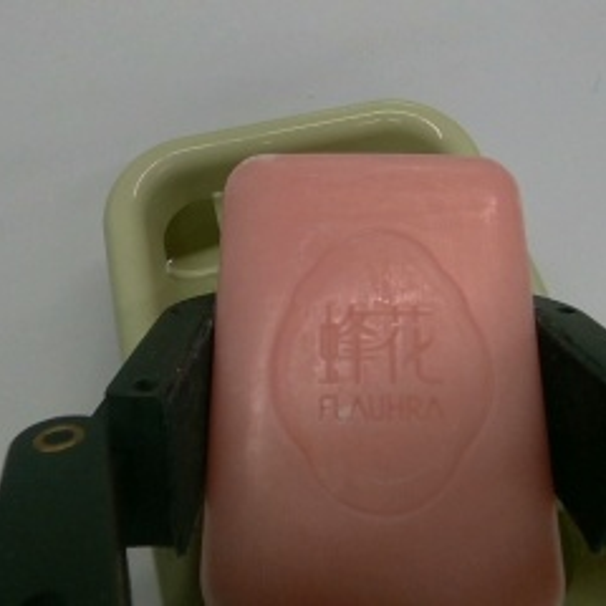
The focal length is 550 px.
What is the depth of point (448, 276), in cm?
7.8
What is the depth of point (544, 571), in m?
0.072
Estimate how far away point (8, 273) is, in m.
0.144
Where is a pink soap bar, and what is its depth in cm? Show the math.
Pixel: (380, 501)
Endpoints: (215, 380), (539, 380)
Apparent size = 539 - 215 = 324 px
Actual size ~ 4.6 cm
Distance from the camera = focal length * actual size / apparent size = 550 * 4.6 / 324 = 7.8 cm
